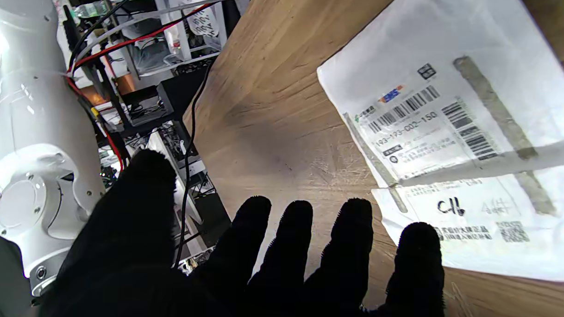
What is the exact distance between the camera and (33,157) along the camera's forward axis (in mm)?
331

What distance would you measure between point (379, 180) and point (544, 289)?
135mm

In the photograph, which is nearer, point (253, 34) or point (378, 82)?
point (378, 82)

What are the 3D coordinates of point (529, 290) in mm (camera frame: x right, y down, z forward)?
(178, 96, 187)

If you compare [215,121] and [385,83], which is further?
[215,121]

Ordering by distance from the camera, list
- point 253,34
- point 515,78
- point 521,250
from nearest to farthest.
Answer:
point 515,78 < point 521,250 < point 253,34

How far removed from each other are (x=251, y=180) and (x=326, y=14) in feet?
1.295

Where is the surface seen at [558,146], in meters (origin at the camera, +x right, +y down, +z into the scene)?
(0.150, -0.007, 0.143)

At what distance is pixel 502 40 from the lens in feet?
0.471

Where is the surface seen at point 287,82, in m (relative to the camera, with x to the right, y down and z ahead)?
(0.006, -0.094, 0.313)

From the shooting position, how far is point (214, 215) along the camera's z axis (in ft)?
5.844

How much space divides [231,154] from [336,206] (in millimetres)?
332

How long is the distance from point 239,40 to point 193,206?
1.713m

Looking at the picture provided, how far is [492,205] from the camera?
184 millimetres

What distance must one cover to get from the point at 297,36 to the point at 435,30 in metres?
0.139

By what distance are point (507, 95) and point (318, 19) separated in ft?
0.522

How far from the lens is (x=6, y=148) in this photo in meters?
0.323

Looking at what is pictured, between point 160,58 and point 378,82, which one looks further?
point 160,58

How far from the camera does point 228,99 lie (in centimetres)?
47.6

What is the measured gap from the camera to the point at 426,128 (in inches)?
7.86

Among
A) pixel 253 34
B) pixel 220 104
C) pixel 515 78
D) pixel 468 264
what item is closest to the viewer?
pixel 515 78

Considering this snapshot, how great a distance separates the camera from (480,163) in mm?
179

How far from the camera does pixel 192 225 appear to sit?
174.5 cm
